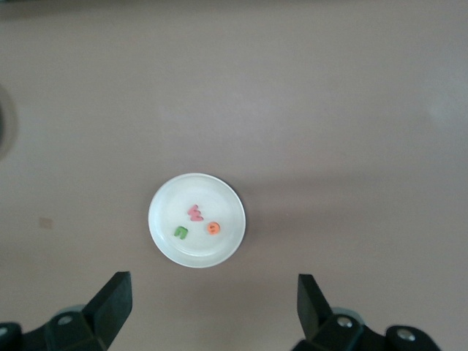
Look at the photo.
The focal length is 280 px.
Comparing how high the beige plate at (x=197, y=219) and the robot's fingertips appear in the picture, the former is higher.
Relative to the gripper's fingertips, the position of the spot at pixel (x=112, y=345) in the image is lower.
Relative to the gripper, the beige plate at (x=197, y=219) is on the left.
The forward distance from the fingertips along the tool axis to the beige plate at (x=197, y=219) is 427 millimeters.
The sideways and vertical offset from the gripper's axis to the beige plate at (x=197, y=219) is 67 millimeters left and 81 millimeters down.
